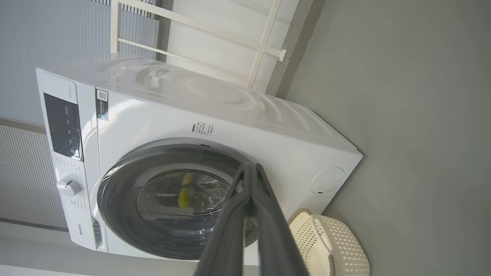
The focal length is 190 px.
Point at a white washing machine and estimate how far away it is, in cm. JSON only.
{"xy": [155, 128], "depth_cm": 42.1}
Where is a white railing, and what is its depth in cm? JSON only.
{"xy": [258, 45], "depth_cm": 106.8}
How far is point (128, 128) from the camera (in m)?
0.41
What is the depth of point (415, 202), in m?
0.39
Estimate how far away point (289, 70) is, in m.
1.10
